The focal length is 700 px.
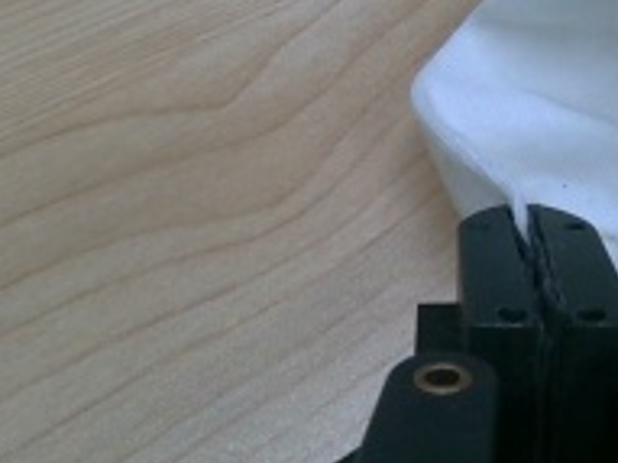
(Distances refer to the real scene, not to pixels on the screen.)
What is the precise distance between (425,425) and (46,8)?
0.128 metres

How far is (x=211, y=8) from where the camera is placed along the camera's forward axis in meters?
0.151

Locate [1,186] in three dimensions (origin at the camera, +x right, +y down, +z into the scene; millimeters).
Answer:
(-52, -8, 134)

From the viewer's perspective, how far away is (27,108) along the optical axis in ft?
0.465

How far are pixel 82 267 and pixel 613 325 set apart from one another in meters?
0.087

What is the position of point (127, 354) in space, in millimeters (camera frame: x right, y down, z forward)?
(-27, 19, 116)

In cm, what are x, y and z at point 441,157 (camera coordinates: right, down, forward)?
(2.1, -1.2, 11.0)

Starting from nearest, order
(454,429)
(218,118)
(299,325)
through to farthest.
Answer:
(454,429) → (299,325) → (218,118)

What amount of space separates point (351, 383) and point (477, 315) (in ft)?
0.129

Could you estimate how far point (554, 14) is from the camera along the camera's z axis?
117mm

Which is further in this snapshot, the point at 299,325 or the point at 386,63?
the point at 386,63

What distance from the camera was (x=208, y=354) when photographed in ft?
0.376

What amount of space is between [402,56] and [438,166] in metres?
0.037

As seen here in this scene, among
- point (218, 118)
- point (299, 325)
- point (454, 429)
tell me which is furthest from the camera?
point (218, 118)

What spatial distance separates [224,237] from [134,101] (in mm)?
35

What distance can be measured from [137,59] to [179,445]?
2.99 inches

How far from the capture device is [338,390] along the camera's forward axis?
109 millimetres

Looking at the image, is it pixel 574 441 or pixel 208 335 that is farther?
pixel 208 335

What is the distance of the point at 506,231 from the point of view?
0.091 metres

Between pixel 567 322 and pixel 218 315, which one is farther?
pixel 218 315

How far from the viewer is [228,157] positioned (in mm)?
132

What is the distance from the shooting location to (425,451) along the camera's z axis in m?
0.059

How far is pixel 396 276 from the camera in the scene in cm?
11.7
